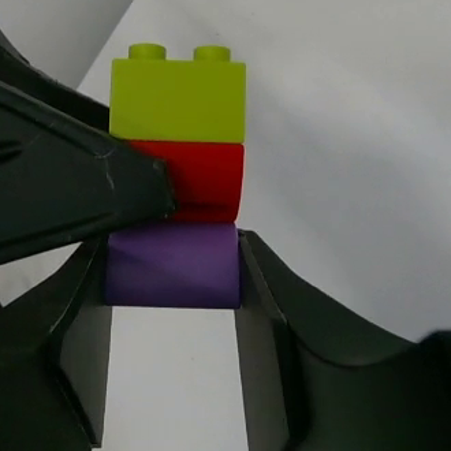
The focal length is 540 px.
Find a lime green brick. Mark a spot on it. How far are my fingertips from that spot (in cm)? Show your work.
Where the fingertips would meet: at (174, 240), depth ~ 14.9 cm
Lime green brick: at (164, 100), depth ~ 12.7 cm
Ahead = object depth - fingertip depth = 12.7 - 14.9 = -2.2 cm
Right of the fingertips ~ -0.2 cm
Down from the fingertips ~ -3.6 cm
Total distance = sqrt(ahead**2 + right**2 + down**2) = sqrt((-2.2)**2 + (-0.2)**2 + (-3.6)**2) = 4.2 cm
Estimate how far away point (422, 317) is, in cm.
27.2
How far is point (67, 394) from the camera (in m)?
0.081
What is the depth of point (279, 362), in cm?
8.2
